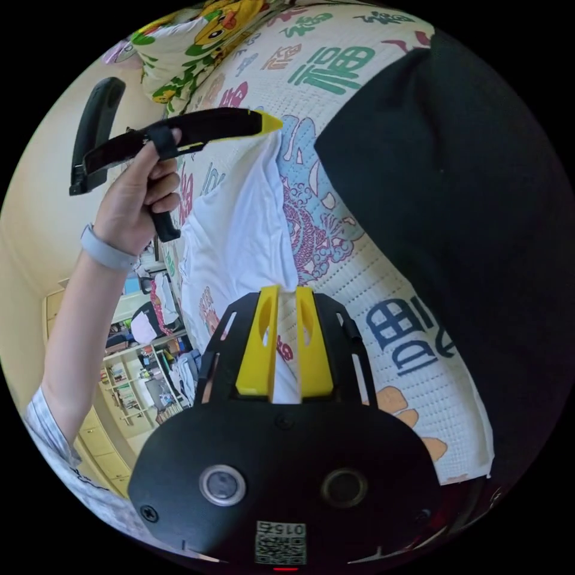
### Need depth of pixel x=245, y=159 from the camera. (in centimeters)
I'd say 16.0 centimeters.

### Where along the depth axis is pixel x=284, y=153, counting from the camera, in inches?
Maybe 4.9 inches.

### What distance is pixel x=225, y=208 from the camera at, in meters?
The camera is 0.210 meters from pixel x=225, y=208.

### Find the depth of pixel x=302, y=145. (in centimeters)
Approximately 11.0 centimeters.

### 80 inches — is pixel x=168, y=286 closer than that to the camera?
yes

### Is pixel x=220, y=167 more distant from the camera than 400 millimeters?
no

